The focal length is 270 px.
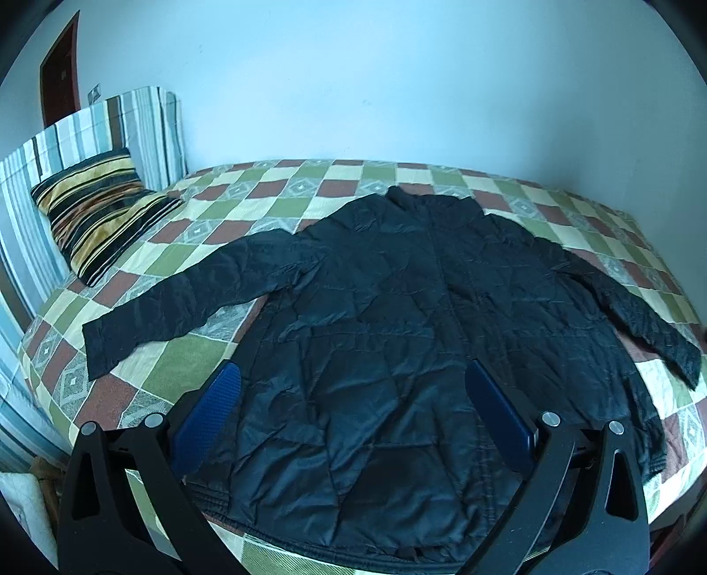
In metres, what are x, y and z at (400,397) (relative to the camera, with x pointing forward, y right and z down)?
(0.227, 0.043, 0.100)

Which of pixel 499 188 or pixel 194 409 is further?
pixel 499 188

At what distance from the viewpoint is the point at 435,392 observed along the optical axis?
22.6 cm

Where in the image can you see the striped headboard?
[89,133]

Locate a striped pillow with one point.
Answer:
(97, 212)

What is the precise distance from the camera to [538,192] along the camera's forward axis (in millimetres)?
665

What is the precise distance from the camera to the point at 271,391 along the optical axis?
23.1cm

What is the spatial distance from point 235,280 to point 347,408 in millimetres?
253

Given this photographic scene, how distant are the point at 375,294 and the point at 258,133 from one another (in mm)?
833

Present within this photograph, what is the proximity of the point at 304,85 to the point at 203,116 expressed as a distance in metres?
0.45

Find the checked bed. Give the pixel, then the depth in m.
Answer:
[283,195], 0.647 m

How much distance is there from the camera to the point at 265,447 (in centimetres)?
19.4

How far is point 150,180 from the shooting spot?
772 mm

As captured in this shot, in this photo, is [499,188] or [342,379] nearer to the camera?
[342,379]

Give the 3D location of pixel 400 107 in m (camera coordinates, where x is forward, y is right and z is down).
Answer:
(0.710, 0.149, -0.556)

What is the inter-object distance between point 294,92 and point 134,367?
888 mm

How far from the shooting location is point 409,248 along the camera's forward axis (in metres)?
0.43

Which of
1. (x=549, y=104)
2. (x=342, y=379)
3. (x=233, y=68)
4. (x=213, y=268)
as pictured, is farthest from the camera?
(x=233, y=68)

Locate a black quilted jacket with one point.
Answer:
(398, 345)

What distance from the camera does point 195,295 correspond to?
0.36m

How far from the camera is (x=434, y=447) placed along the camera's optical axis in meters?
0.19
